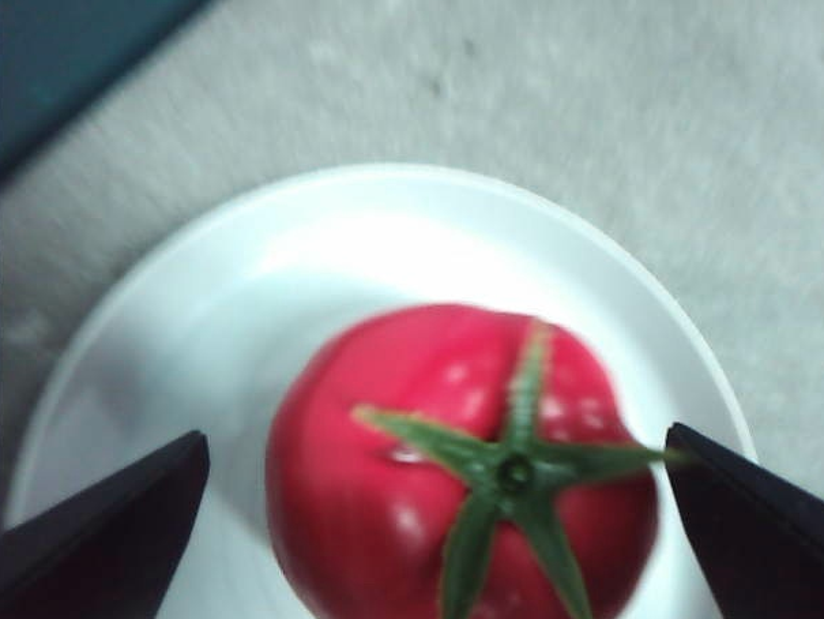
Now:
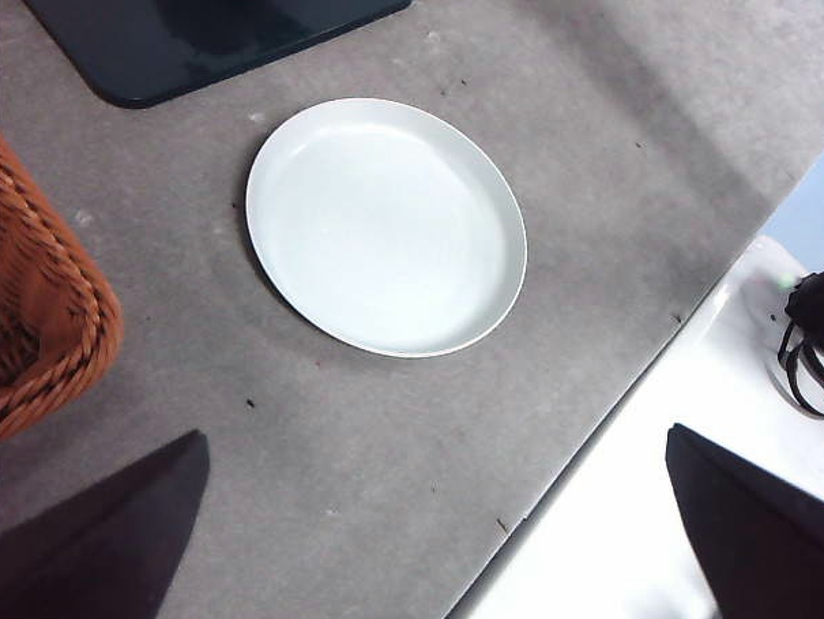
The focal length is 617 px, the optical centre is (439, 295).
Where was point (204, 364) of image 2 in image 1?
out of view
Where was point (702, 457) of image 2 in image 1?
on the gripper
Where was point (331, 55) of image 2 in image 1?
[171, 91]
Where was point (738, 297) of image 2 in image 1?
out of view
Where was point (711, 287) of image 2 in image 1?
out of view
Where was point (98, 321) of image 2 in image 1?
out of view
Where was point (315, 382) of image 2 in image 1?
out of view
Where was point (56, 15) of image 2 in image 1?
out of view
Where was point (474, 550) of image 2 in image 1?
out of view
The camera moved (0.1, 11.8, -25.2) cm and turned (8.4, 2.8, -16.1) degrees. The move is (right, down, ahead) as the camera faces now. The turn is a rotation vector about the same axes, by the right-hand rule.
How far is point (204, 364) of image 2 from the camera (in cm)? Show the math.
Match in image 1: out of view, so can't triangulate
Estimated depth ≈ 33.6 cm
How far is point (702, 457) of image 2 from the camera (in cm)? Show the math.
Match in image 1: it moves with the camera, so can't triangulate
Estimated depth ≈ 10.6 cm
